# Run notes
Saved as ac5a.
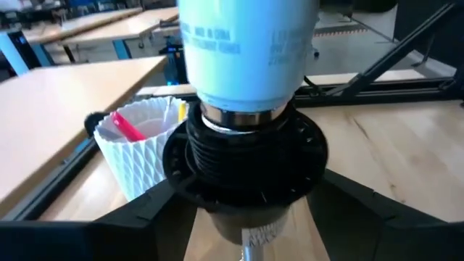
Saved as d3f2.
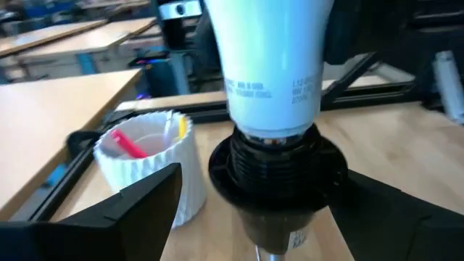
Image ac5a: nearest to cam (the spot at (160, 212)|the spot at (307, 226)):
the spot at (160, 212)
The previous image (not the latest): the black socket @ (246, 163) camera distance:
73 millimeters
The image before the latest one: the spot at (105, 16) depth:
2730 millimeters
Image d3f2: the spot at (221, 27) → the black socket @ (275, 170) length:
48 millimeters
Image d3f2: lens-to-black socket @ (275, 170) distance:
78 millimeters
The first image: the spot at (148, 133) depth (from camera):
323 millimeters
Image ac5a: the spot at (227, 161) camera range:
73 millimeters
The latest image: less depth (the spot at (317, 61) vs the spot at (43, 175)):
the spot at (317, 61)
